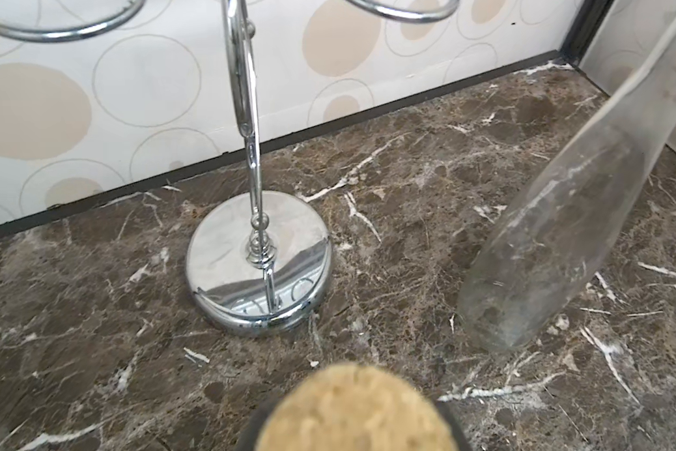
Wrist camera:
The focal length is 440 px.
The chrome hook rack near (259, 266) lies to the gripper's left.
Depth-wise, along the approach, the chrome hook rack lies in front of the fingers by 27 cm.
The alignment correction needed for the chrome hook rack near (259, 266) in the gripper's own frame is 8 cm left and 17 cm down.
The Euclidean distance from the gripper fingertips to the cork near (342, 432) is 3 cm.
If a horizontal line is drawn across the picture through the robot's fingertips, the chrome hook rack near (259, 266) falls above it.
